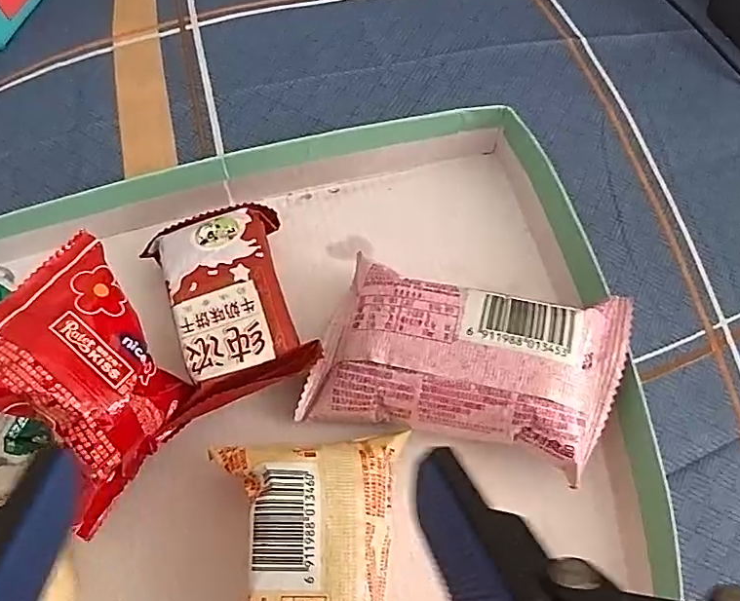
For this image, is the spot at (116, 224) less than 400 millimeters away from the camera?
yep
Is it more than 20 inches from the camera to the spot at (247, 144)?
nope
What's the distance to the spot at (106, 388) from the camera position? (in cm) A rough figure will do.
16 centimeters
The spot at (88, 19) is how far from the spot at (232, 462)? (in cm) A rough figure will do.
27 centimeters
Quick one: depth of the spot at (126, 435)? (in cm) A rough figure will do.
17 centimeters
